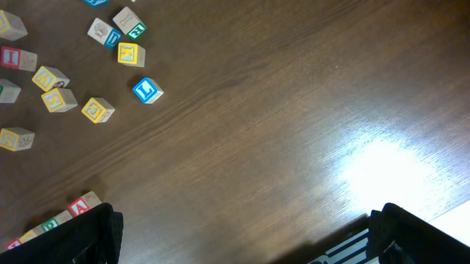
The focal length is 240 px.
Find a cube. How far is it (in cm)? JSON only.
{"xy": [131, 26], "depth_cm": 37.2}
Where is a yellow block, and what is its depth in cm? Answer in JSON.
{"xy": [45, 78], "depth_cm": 38.3}
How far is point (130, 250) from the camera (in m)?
0.435
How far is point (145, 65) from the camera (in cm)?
40.5
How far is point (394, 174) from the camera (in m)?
0.406
